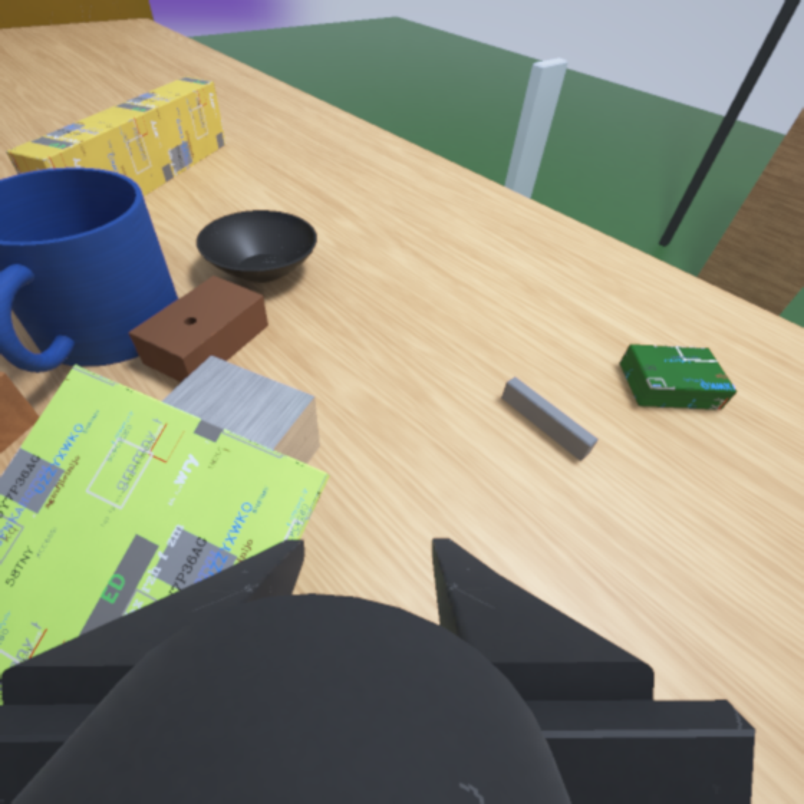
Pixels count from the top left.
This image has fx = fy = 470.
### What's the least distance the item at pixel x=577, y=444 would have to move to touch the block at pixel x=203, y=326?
about 16.3 centimeters

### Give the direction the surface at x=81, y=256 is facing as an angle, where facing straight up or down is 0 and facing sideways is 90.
about 90°

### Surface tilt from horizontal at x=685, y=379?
about 0°

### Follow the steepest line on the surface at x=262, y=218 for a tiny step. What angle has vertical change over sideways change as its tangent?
about 54°

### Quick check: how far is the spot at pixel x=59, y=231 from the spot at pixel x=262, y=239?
about 13.2 centimeters

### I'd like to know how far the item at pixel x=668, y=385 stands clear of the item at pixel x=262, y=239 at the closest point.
about 22.7 centimeters

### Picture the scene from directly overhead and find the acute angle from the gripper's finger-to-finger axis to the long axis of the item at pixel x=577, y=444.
about 50°

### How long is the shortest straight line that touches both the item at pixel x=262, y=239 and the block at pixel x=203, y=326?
about 0.9 centimeters

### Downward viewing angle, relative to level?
about 48°

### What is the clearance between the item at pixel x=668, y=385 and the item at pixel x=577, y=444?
about 5.7 centimeters

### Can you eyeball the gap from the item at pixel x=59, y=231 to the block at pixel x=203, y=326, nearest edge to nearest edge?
about 0.4 centimeters

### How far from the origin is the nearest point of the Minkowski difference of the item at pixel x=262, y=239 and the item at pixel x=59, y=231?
about 2.4 centimeters

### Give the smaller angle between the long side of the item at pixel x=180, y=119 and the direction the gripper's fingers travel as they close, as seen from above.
about 72°

